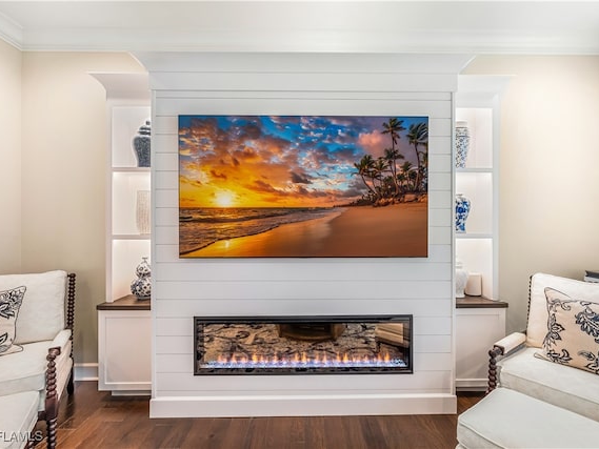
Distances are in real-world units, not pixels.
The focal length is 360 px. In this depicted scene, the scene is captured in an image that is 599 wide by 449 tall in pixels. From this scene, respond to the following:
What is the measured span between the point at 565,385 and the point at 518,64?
99.4 inches

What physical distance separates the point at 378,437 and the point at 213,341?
1.27 m

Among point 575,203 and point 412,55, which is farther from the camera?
point 575,203

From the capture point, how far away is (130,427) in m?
2.39

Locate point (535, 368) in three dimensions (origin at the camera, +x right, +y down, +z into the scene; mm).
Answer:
(1464, 895, 2172)

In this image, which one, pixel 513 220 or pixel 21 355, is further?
pixel 513 220

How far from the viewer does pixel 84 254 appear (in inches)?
121

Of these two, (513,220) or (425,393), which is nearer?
(425,393)

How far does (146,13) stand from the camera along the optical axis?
9.09ft

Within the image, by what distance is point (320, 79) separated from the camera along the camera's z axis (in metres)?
2.51

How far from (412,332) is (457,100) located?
185cm

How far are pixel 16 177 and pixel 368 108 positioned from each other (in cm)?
291

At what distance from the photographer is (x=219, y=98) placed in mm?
2531

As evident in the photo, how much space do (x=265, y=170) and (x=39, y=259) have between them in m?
2.15

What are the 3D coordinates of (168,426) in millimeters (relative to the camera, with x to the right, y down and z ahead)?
(-867, 1345, 2386)

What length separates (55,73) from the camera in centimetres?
303

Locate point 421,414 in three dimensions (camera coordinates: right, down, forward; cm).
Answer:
(86, 135, 249)

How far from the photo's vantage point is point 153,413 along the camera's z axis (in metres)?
2.48

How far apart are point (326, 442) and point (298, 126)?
6.77 feet

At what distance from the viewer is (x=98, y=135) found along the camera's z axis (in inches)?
120

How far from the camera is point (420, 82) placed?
99.1 inches
